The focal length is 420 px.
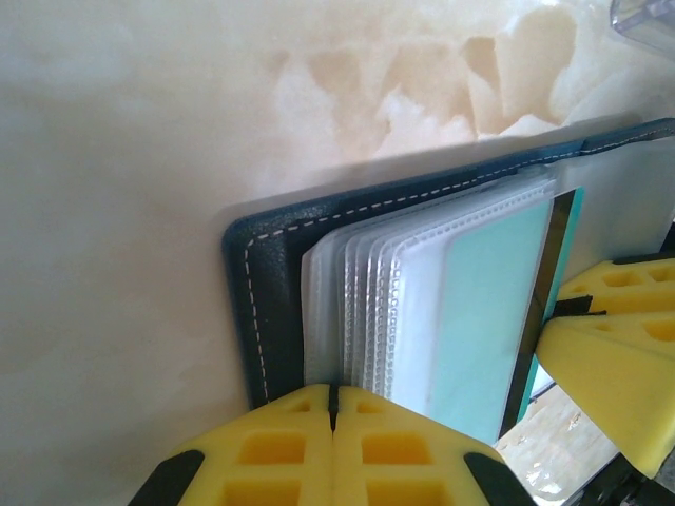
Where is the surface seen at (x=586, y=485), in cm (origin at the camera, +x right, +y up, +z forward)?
(20.3, -18.1, 32.4)

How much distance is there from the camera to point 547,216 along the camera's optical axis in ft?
0.334

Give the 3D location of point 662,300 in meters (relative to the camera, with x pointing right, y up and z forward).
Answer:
(0.099, -0.013, 0.122)

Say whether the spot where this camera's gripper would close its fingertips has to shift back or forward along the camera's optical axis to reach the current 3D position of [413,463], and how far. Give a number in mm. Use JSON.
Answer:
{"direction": "back", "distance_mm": 23}

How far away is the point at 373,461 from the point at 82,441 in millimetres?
49

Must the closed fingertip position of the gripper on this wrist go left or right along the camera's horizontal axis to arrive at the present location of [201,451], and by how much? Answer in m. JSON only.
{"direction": "left", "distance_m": 0.020}

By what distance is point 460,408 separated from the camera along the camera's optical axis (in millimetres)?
112

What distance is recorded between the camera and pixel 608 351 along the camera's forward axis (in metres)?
0.107

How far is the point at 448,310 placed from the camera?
91mm

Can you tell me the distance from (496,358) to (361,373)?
49 mm

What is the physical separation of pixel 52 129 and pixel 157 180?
14 millimetres

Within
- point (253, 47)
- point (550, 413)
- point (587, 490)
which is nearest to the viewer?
point (253, 47)

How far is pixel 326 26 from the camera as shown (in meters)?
0.065

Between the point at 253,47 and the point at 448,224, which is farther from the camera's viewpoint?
the point at 448,224

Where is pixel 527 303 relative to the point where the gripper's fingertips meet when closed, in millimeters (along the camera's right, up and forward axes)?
(53, 22, 19)

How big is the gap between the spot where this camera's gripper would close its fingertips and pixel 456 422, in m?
0.041

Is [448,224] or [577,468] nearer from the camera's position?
[448,224]

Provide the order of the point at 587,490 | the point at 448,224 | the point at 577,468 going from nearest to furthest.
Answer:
the point at 448,224, the point at 577,468, the point at 587,490

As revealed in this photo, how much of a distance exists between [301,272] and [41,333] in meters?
0.041

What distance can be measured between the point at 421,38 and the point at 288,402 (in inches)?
2.88

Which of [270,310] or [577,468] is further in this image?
[577,468]

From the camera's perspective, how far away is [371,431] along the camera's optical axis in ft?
0.230

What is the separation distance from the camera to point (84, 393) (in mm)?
66

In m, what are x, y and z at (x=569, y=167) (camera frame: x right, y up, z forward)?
(0.062, 0.023, 0.107)

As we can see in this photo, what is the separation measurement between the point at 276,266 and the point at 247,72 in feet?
0.104

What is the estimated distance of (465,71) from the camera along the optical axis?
85 mm

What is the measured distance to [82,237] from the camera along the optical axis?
2.26 inches
